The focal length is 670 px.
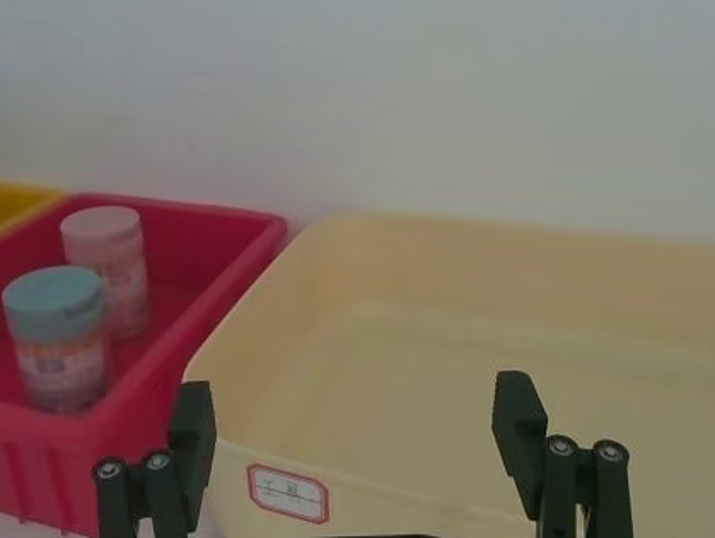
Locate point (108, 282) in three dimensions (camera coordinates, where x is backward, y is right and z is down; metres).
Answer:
(-0.421, -0.159, 0.009)

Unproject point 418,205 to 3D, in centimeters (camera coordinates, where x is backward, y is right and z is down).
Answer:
(-46.0, 4.1, -4.3)

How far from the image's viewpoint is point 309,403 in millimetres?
399

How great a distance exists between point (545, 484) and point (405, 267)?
32.9 cm

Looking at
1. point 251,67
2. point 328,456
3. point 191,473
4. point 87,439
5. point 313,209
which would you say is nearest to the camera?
point 191,473

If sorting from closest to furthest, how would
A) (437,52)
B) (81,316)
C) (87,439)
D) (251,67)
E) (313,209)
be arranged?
(87,439) < (81,316) < (437,52) < (251,67) < (313,209)

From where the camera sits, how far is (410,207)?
1.516 ft

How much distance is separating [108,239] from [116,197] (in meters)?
0.104

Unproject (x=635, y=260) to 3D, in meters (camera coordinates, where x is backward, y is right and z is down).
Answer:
(-0.428, 0.174, -0.006)

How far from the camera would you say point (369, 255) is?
0.469 metres

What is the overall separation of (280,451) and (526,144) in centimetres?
23.9

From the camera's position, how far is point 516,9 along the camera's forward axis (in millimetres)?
391

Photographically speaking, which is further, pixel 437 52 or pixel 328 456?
pixel 437 52

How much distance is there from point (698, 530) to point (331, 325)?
0.240 m

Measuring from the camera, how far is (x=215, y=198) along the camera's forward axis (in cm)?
49.3

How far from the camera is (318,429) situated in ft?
1.252

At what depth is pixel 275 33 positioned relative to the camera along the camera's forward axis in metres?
0.430

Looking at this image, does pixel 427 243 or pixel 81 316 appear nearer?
pixel 81 316

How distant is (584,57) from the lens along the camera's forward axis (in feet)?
1.294

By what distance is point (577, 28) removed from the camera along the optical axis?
388mm

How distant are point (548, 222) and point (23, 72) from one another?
0.397m

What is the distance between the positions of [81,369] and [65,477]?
0.072m

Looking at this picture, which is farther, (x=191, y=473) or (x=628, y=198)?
(x=628, y=198)
